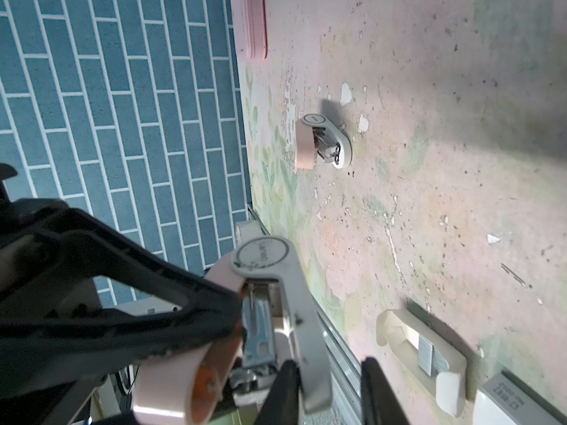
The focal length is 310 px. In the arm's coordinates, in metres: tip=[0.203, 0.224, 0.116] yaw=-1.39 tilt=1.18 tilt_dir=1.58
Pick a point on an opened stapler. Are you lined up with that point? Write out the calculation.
Opened stapler: pixel (308, 337)
Where the gripper would land if lowered straight down: (544, 292)
Offset right in the image ≈ 0.001 m
Offset up in the image ≈ 0.014 m (as if seen from straight overhead; perspective puts the point's pixel below the landing spot)
Image right, in the arm's axes = (cos(yaw), sin(yaw)) = (cos(-1.39), sin(-1.39)) = (0.180, -0.984)
Image up, in the arm's axes = (-sin(yaw), cos(yaw)) = (0.984, 0.180)
Move = offset right · image right + offset up · image up = 0.001 · (0.180, -0.984) + 0.014 · (0.984, 0.180) = (0.014, 0.002) m
Target = tip + move = (0.203, 0.224) + (0.014, 0.002) = (0.217, 0.226) m
Length of the move = √(0.014² + 0.002²) = 0.014 m
Lined up (within 0.02 m)? 0.014 < 0.02, so yes
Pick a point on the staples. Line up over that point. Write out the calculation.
Staples: pixel (427, 355)
Where the gripper would land if lowered straight down: (544, 292)
Offset right in the image ≈ -0.057 m
Offset up in the image ≈ -0.078 m
Image right, in the arm's axes = (cos(yaw), sin(yaw)) = (cos(-1.39), sin(-1.39)) = (0.180, -0.984)
Image up, in the arm's axes = (-sin(yaw), cos(yaw)) = (0.984, 0.180)
Move = offset right · image right + offset up · image up = -0.057 · (0.180, -0.984) + (-0.078) · (0.984, 0.180) = (-0.087, 0.042) m
Target = tip + move = (0.203, 0.224) + (-0.087, 0.042) = (0.116, 0.266) m
Length of the move = √((-0.087)² + 0.042²) = 0.097 m
Lined up already (within 0.02 m)? 0.097 ≥ 0.02, so no
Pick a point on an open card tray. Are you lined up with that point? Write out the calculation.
Open card tray: pixel (393, 329)
Where the gripper would land if lowered straight down: (544, 292)
Offset right in the image ≈ -0.088 m
Offset up in the image ≈ -0.081 m
Image right, in the arm's axes = (cos(yaw), sin(yaw)) = (cos(-1.39), sin(-1.39)) = (0.180, -0.984)
Image up, in the arm's axes = (-sin(yaw), cos(yaw)) = (0.984, 0.180)
Move = offset right · image right + offset up · image up = -0.088 · (0.180, -0.984) + (-0.081) · (0.984, 0.180) = (-0.096, 0.072) m
Target = tip + move = (0.203, 0.224) + (-0.096, 0.072) = (0.107, 0.296) m
Length of the move = √((-0.096)² + 0.072²) = 0.120 m
Lined up (within 0.02 m)? 0.120 ≥ 0.02, so no
